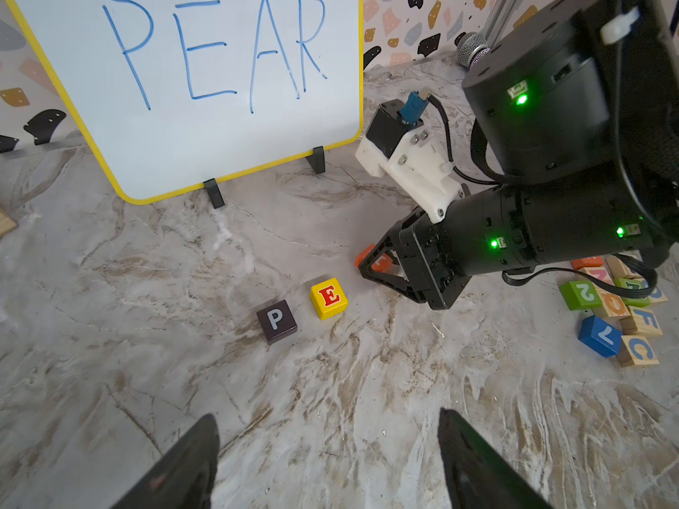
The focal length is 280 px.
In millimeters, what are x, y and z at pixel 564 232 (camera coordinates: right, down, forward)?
(126, -11, 165)

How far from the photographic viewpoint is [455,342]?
297 millimetres

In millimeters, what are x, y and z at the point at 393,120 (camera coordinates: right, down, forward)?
(39, -92, 215)

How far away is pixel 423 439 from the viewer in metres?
0.248

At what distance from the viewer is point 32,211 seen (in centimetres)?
29.5

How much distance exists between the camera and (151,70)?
0.842ft

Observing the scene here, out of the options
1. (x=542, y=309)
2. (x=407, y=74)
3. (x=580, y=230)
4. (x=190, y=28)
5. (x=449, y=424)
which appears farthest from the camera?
(x=407, y=74)

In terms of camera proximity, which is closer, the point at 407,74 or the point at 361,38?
the point at 361,38

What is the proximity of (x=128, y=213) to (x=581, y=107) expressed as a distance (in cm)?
38.5

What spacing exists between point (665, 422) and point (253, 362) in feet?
1.354

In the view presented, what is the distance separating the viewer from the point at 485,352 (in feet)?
0.976

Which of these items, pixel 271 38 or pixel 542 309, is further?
pixel 542 309

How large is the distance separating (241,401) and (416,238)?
0.632 ft

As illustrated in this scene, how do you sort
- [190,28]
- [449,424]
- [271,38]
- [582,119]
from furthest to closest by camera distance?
[271,38] → [190,28] → [582,119] → [449,424]

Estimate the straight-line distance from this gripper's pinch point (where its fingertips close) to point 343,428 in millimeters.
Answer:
172

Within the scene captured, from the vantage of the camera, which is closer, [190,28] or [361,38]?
[190,28]

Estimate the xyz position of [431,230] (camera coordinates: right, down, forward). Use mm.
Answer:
(68, -16, 217)

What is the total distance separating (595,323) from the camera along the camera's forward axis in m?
0.317

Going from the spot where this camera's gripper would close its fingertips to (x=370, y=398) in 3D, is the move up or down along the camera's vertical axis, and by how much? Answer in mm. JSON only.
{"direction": "down", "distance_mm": 70}

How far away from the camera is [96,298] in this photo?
26.2 centimetres

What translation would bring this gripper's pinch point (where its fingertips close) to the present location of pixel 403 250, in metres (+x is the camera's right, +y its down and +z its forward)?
(0.052, -0.056, 0.130)

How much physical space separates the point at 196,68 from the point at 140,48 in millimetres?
44

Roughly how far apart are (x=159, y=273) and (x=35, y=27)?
195 millimetres

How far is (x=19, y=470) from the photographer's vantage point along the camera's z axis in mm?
195

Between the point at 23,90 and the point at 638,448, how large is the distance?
2.411 ft

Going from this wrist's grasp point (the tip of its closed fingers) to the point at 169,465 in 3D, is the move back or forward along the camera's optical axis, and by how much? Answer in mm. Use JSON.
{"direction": "back", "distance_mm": 24}

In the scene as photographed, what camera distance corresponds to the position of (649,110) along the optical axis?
0.122m
